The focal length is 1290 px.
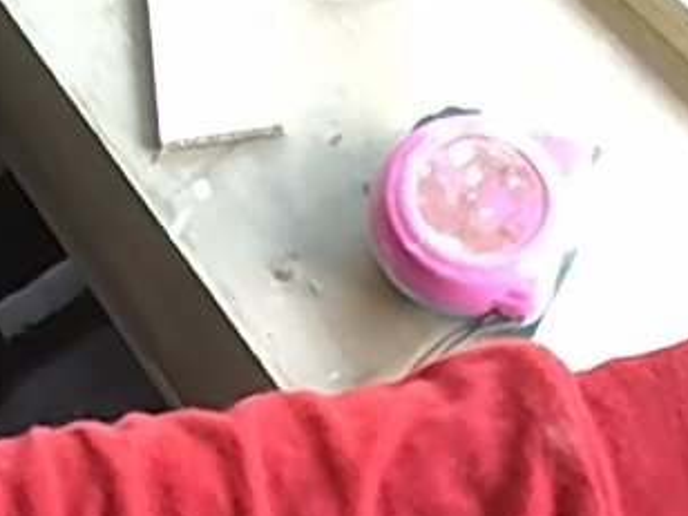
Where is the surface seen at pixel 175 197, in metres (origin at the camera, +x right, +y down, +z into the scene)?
(-0.073, -0.026, 0.551)

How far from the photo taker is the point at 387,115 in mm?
571

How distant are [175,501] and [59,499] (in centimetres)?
2.6

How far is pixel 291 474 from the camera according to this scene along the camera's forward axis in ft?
0.980

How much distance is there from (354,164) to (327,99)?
0.107 ft

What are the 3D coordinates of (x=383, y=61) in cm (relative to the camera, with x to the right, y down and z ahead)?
(1.8, -8.9, 58.0)

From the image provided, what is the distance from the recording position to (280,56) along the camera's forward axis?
57.3 centimetres

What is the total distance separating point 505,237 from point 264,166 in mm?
117

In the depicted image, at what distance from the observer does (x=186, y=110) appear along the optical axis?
55.8 centimetres

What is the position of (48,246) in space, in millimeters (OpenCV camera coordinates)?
(-329, -12, 1414)

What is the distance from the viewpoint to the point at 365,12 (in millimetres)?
594

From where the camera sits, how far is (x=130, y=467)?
29.3cm

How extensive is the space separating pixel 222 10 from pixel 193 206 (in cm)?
9.7

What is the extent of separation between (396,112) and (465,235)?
0.098m

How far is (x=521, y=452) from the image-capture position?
293mm

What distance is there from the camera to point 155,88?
22.07 inches

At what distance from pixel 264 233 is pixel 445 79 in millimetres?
114

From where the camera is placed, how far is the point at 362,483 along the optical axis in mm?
291
